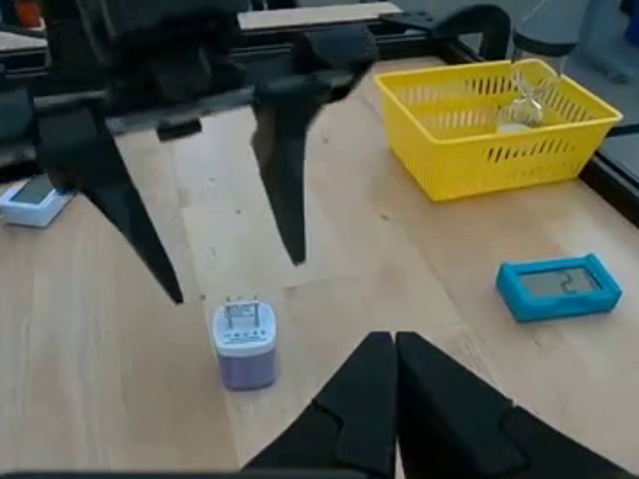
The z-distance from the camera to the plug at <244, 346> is 27 centimetres.
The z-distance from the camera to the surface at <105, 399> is 28 centimetres.
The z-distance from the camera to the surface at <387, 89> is 43 centimetres.
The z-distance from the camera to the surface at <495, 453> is 6 centimetres.
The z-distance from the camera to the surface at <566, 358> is 31 centimetres.
